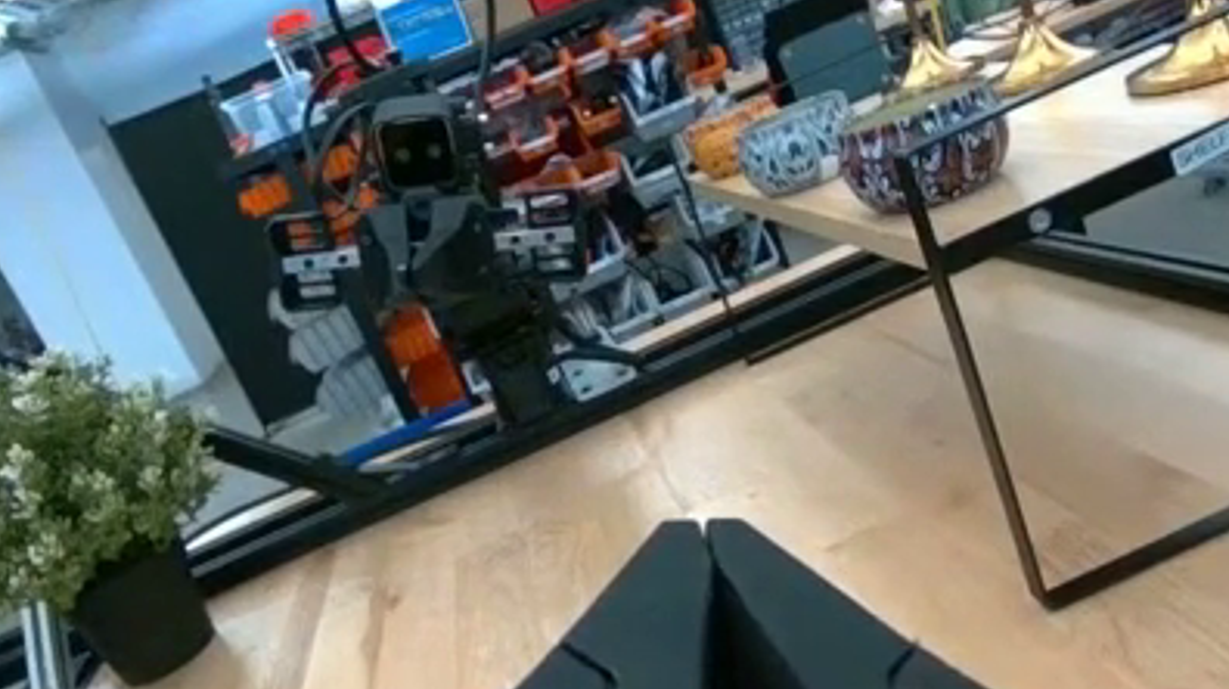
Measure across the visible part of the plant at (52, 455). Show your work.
True size ≈ 15.4 cm
Opposite edges: (45, 355), (64, 609)
Size in the image = √((64 - 45)² + (609 - 355)²) = 255 px
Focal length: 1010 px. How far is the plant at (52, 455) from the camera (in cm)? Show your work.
Distance = focal length × true size / size in the image = 1010 × 15.4 / 255 = 61.0 cm
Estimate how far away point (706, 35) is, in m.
2.44
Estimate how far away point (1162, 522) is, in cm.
39.2
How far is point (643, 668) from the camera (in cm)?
7.0
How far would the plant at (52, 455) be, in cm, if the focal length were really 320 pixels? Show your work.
Distance = focal length × true size / size in the image = 320 × 15.4 / 255 = 19.3 cm
